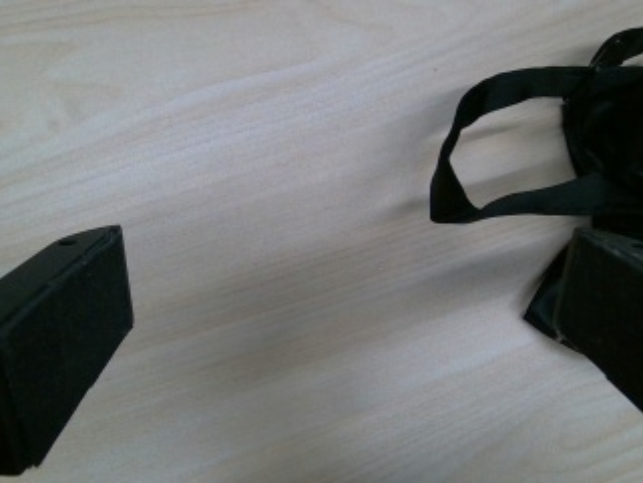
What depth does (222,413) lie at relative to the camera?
140 mm

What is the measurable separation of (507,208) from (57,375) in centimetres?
11.0

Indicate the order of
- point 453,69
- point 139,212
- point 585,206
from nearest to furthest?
1. point 585,206
2. point 139,212
3. point 453,69

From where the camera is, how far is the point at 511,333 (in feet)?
0.509

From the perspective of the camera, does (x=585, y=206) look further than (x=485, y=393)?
No

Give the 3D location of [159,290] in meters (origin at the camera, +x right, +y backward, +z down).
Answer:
(-0.054, -0.144, 0.016)

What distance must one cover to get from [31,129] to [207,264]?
0.254ft

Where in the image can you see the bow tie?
[611, 129]

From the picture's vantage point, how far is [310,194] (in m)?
0.155

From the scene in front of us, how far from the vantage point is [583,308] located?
88 millimetres

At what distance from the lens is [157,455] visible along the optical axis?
0.136 metres

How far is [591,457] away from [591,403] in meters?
0.018

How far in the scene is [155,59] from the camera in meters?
0.156

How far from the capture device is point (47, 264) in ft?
0.245

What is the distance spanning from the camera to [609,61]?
161 millimetres

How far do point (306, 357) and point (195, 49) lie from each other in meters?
0.117

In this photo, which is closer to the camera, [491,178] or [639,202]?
[639,202]

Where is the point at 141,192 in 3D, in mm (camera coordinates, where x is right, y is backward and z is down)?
(-62, -148, -17)
